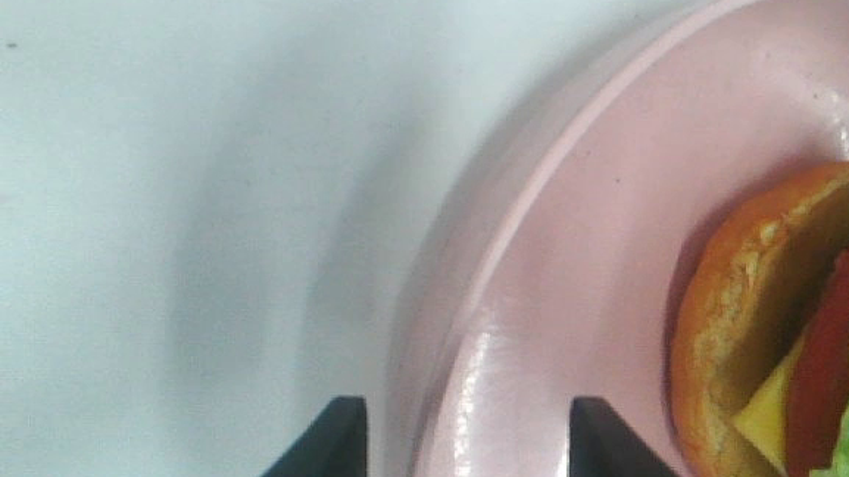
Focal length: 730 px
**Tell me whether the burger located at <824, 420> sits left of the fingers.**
No.

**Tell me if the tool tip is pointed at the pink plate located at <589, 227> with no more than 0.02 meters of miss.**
No.

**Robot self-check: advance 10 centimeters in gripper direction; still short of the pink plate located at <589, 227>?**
No.

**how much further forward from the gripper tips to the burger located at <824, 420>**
2.5 centimeters.

